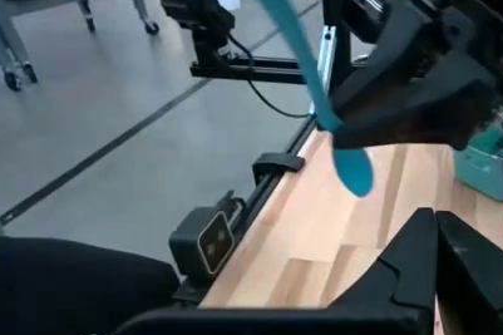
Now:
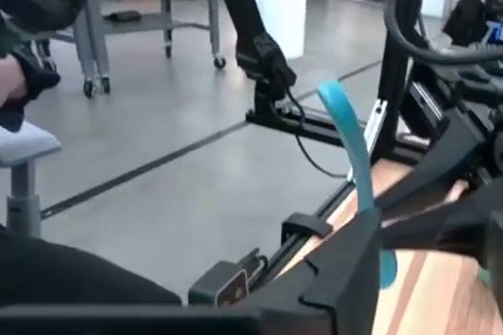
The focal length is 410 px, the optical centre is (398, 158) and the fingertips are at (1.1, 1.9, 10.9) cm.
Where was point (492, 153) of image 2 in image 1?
[441, 30]
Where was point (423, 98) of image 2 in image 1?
out of view
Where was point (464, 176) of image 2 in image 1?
[419, 66]
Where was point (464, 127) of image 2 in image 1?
[407, 9]
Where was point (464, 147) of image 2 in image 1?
[411, 28]
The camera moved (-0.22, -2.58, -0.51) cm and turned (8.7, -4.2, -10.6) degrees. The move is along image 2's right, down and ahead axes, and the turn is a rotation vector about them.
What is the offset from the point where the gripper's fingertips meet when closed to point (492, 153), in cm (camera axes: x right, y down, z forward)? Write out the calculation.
Same point in image 1: (441, 30)
Lens distortion: small
With the camera's turn undone = (441, 30) rotated by (-8.7, 4.2, 10.6) degrees = (486, 107)
Shift in y = 107 - 153 = -46 px
Pixels from centre = 107 - 158 = -51 px
Depth = (focal length * move down - pixels from centre * move ahead) / shift = (410 * (-2.58) - (-51) * (-0.51)) / (-46) = (-1057.8 - 26.01) / (-46) = -1083.81 / (-46) = 23.6 cm
Right of the camera = (x - centre x) * depth / focal length = (492 - 398) * 23.6 / 410 = 5.4 cm
Down from the camera = (y - centre y) * depth / focal length = (153 - 158) * 23.6 / 410 = -0.3 cm
From the fingertips = (right, down, depth) - fingertips = (5.4, -0.3, 23.6) - (1.1, 1.9, 10.9) = (4.3, -2.2, 12.7) cm
Is that point where the fingertips would close? no
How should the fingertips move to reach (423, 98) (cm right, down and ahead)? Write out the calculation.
Same point in image 1: out of view, so can't triangulate
Estimated depth ≈ 27.1 cm
Right of the camera = (x - centre x) * depth / focal length = (423 - 398) * 27.1 / 410 = 1.7 cm
Down from the camera = (y - centre y) * depth / focal length = (98 - 158) * 27.1 / 410 = -4.0 cm
From the fingertips = (right, down, depth) - fingertips = (1.7, -4.0, 27.1) - (1.1, 1.9, 10.9) = (0.6, -5.9, 16.2) cm
Is that point where the fingertips would close? no
